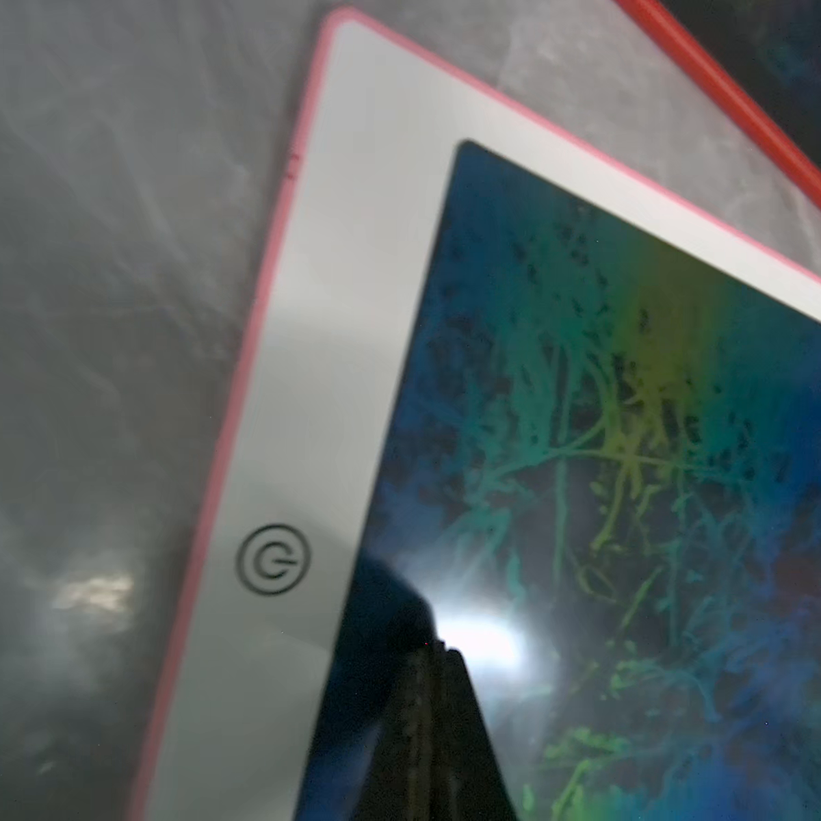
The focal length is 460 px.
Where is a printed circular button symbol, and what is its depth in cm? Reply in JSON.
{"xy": [273, 559], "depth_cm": 8.8}
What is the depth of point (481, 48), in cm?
9.8
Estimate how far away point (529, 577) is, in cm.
10.7
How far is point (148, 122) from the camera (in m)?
0.079
